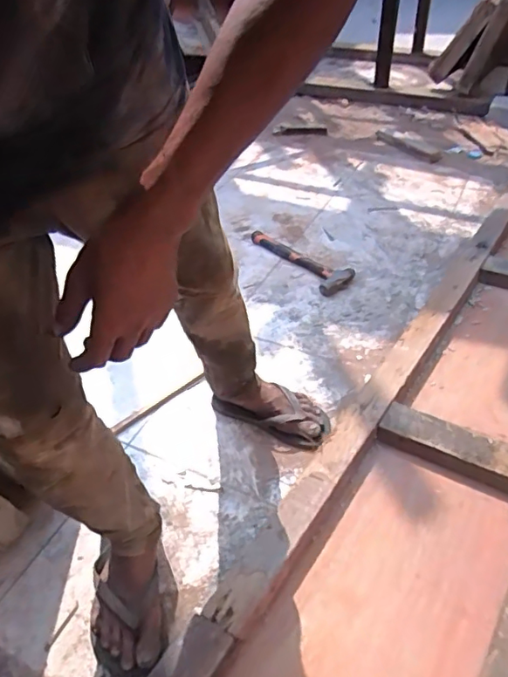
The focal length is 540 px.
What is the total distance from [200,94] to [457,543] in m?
0.770

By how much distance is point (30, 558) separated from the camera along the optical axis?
91.3 centimetres

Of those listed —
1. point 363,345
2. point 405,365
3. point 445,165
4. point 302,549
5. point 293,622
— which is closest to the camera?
point 293,622

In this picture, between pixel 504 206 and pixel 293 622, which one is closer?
pixel 293 622

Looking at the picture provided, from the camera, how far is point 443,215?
5.537 feet

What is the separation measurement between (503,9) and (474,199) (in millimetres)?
799

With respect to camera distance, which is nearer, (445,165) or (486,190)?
(486,190)

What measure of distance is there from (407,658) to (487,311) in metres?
0.813

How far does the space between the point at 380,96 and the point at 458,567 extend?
214.6 cm

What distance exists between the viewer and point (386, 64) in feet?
7.804

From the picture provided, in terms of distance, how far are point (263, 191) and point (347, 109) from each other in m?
0.802

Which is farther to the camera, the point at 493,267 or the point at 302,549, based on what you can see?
the point at 493,267

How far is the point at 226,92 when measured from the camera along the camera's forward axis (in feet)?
1.259

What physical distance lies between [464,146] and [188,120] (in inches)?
75.85

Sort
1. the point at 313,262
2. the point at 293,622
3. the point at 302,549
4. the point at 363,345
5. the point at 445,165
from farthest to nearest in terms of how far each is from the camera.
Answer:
the point at 445,165 > the point at 313,262 > the point at 363,345 > the point at 302,549 > the point at 293,622

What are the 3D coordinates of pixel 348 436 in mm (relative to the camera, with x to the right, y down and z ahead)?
(171, 177, 965)

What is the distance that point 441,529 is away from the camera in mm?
867

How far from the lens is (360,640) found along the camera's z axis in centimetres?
74.3

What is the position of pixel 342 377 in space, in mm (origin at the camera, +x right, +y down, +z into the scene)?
(197, 86, 1193)

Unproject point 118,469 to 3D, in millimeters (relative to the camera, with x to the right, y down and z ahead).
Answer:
(-181, 175, 716)

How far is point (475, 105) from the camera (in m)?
2.147

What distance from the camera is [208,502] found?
973mm

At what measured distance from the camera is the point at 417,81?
97.06 inches
